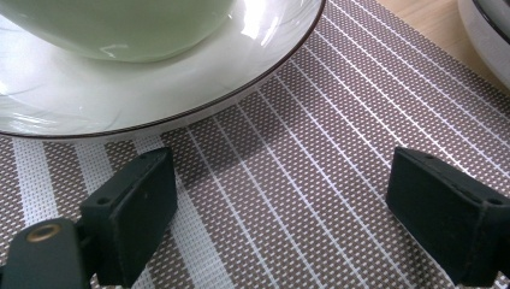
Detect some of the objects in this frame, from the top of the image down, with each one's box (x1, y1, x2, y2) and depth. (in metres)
white plate: [0, 0, 325, 140]; 0.119 m
striped woven placemat: [0, 0, 510, 288]; 0.104 m
light green bowl: [0, 0, 233, 63]; 0.089 m

